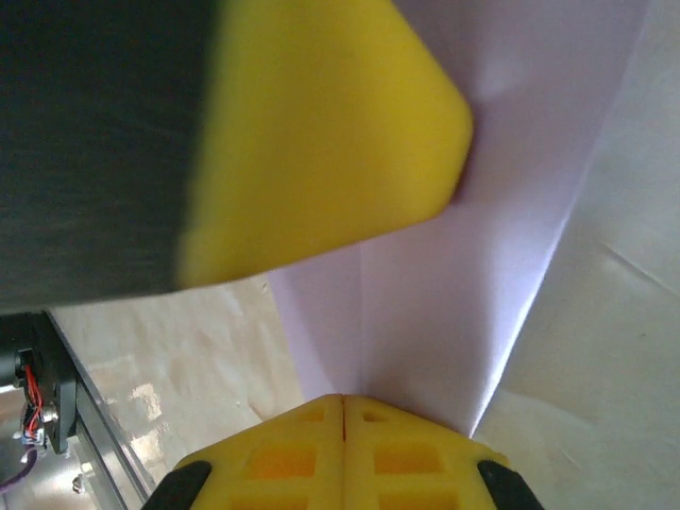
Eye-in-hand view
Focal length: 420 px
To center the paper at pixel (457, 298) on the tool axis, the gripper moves 2 centimetres to the right and 3 centimetres up.
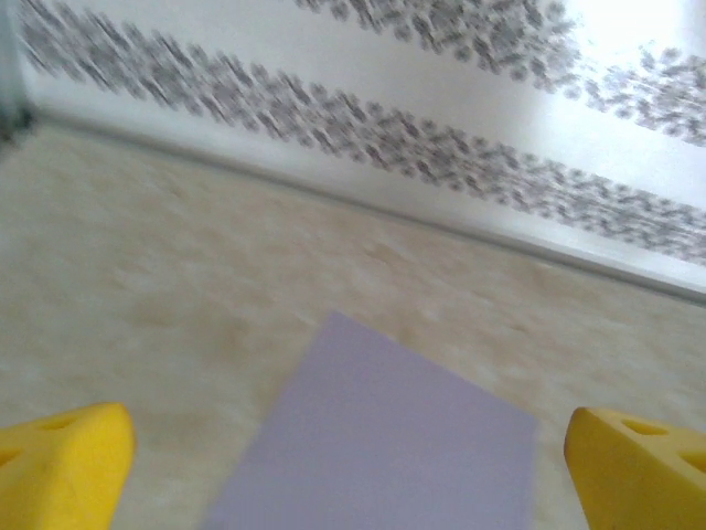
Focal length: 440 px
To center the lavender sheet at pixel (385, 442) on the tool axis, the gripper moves 3 centimetres to the right and 18 centimetres down.
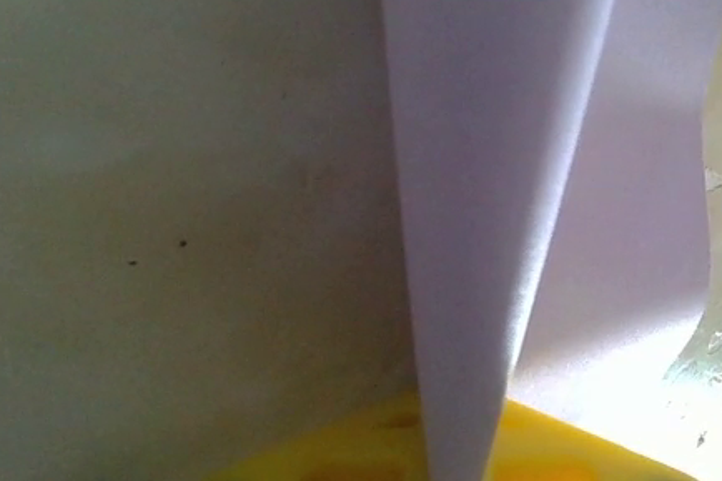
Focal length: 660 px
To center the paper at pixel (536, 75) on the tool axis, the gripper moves 1 centimetre to the right and 5 centimetres up.
